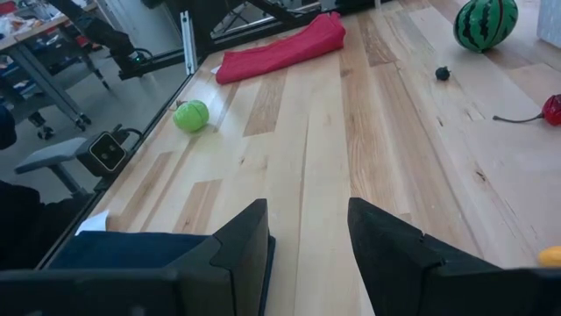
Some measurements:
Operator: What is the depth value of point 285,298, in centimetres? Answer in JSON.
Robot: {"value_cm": 19.8}
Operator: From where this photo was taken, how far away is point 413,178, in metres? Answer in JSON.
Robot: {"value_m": 0.241}
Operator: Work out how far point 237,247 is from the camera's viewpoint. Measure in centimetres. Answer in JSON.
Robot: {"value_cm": 6.7}
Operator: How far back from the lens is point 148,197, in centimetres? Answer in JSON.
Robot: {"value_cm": 33.9}
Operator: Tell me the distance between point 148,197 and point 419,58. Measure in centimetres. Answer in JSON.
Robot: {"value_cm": 39.5}
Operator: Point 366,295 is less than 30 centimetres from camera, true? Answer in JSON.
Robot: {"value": true}
